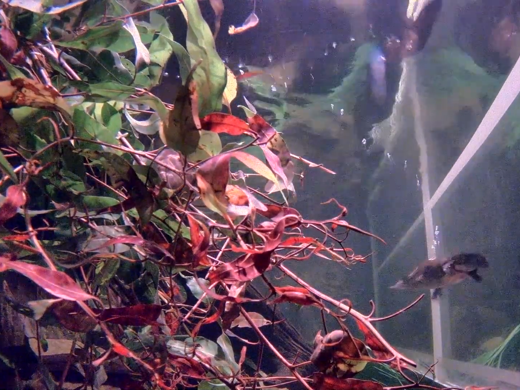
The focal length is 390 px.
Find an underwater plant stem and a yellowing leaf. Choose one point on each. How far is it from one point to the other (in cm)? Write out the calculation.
Underwater plant stem: at (351, 312), depth ≈ 45.5 cm
Yellowing leaf: at (0, 96), depth ≈ 40.0 cm
Gap in the image plane ≈ 44.2 cm
Depth gap = 45.5 - 40.0 = 5.5 cm
Total distance = √(gap in the image plane² + depth gap²) = √(44.2² + 5.5²) = 44.5 cm
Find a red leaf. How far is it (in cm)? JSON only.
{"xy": [41, 278], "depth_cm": 35.2}
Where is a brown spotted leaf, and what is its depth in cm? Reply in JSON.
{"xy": [184, 121], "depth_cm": 38.2}
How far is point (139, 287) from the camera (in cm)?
56.3
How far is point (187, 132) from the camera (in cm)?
38.5
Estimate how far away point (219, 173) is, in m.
0.371
